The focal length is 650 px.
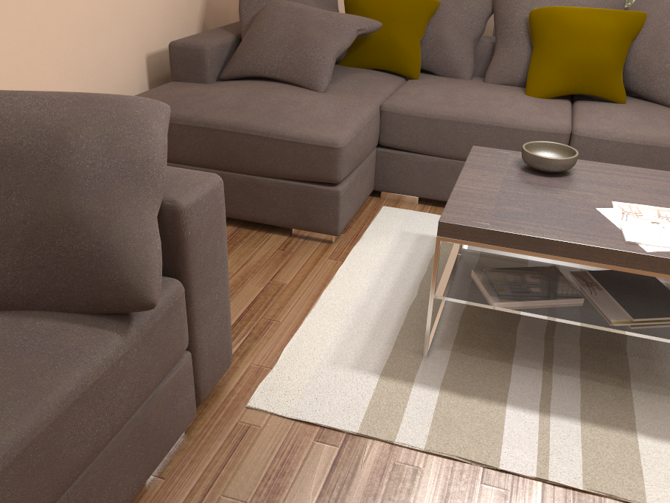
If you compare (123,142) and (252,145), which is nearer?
(123,142)

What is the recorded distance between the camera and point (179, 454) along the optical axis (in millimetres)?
1957

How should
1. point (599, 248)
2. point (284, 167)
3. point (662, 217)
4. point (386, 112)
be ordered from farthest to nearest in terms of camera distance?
point (386, 112)
point (284, 167)
point (662, 217)
point (599, 248)

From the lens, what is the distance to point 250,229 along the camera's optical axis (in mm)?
3342

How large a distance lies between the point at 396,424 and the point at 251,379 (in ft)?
1.75

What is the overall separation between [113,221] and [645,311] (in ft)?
5.66

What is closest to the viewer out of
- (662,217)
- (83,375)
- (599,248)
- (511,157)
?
(83,375)

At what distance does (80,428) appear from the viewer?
1439 mm

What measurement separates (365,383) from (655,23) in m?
2.72

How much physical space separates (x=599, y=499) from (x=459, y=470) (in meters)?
0.40

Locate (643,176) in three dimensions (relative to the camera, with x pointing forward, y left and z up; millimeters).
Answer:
(2598, -1237, 300)

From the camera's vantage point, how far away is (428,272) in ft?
9.80

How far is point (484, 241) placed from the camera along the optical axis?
2133mm

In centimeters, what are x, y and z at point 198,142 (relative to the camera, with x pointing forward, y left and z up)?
(319, 66, 53)

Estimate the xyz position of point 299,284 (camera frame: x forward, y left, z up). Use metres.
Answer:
(2.87, 0.15, -0.14)

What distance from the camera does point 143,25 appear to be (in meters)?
3.85

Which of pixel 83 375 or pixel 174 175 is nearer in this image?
pixel 83 375

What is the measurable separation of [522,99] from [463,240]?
1733 mm

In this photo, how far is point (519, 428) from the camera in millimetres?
2083

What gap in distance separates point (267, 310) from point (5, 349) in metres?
1.30

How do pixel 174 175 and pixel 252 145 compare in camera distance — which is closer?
pixel 174 175

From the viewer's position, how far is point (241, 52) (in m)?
3.72

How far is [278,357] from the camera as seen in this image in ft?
7.86
